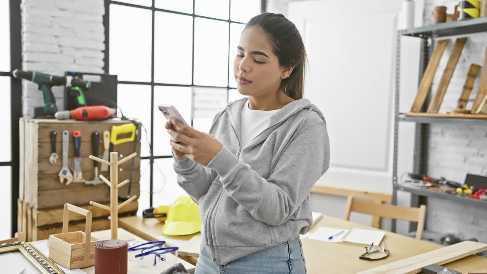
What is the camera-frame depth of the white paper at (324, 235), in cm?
212.1
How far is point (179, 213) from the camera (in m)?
2.146
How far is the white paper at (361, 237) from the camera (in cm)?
205.1
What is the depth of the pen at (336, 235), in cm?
210.2
